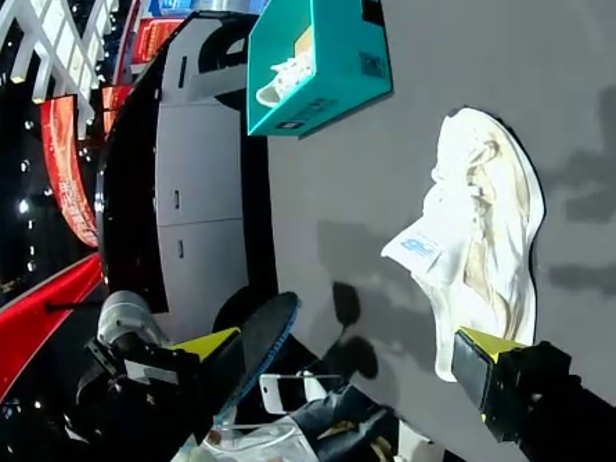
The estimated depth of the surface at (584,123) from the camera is 17 cm.
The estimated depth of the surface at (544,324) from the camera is 23 cm.
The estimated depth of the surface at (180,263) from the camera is 242 cm.
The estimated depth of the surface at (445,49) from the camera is 31 cm.
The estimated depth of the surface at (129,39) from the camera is 436 cm.
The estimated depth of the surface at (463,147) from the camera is 25 cm.
